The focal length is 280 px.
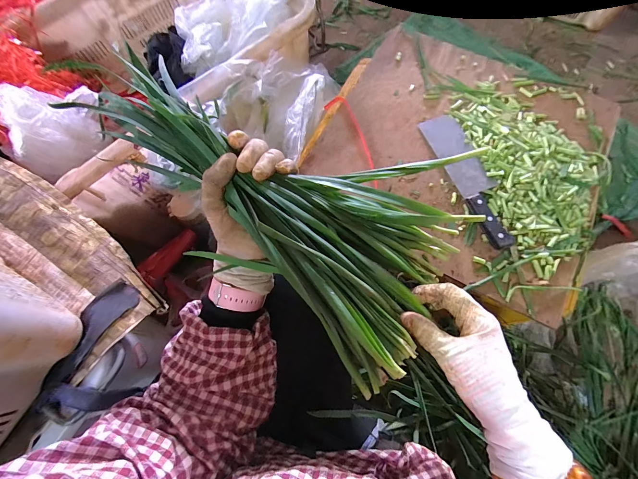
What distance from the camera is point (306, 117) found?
513 millimetres

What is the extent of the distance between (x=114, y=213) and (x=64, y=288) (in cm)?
23.0

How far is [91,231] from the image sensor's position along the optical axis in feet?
1.375

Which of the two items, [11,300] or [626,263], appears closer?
[11,300]

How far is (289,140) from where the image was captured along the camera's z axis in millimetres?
526

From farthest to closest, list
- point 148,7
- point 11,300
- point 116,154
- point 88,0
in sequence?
point 148,7 > point 88,0 > point 116,154 > point 11,300

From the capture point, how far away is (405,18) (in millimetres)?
1052

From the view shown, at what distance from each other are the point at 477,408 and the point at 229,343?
0.734 ft

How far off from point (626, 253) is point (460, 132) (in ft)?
1.221

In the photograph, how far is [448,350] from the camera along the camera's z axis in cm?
25.2

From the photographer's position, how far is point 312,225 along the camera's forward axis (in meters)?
0.264

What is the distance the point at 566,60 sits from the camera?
99.4 cm

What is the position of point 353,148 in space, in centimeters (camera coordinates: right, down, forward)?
(6.5, -17.2, 53.8)

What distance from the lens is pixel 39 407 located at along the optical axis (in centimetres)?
32.8

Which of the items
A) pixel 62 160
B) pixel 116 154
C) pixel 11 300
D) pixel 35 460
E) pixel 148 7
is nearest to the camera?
pixel 35 460

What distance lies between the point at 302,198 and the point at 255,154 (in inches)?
2.36

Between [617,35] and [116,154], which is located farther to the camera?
[617,35]

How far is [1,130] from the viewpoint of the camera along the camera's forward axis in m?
0.459

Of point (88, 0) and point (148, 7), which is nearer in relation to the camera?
point (88, 0)

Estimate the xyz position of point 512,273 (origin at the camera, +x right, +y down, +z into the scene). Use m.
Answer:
(0.307, 0.054, 0.452)

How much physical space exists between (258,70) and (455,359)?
549mm

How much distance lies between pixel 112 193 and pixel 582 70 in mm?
1454

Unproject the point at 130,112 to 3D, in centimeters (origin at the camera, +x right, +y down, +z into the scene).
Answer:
(-18.7, -12.6, 28.3)
